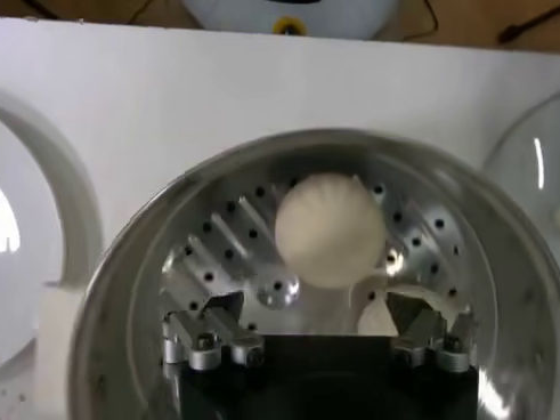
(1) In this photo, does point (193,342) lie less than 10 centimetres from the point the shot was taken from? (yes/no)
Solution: No.
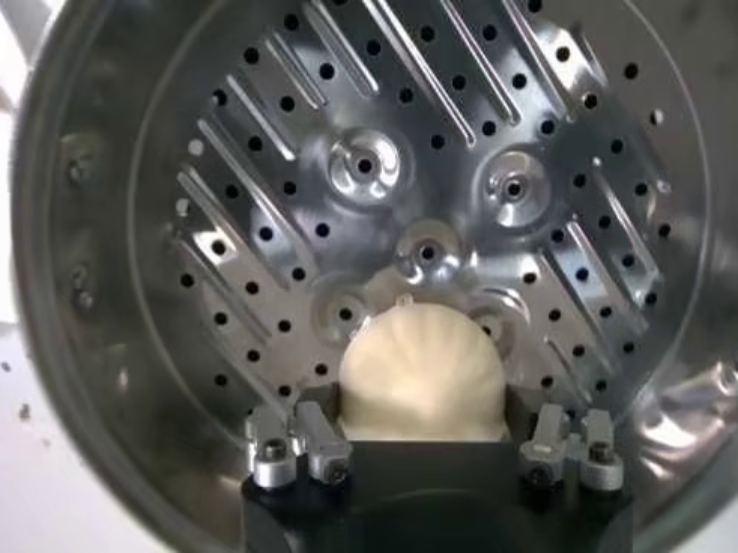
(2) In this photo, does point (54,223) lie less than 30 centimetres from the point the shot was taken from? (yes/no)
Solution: Yes.
